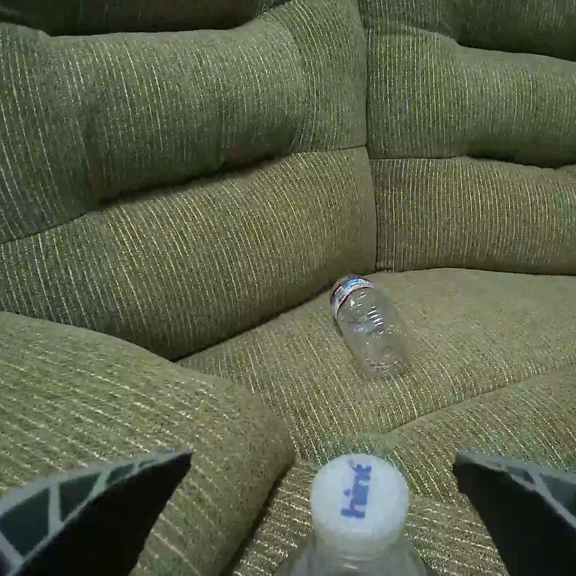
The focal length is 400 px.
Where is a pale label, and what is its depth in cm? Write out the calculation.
Pixel: (352, 287)
Edges: (331, 306), (363, 279)
Size in the image = √((363 - 331)² + (306 - 279)²) = 42 px
True size ≈ 5.4 cm
Distance = focal length × true size / size in the image = 400 × 5.4 / 42 = 51.4 cm
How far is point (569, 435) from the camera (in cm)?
39.0
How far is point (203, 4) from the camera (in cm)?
47.8
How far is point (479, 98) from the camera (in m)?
0.647
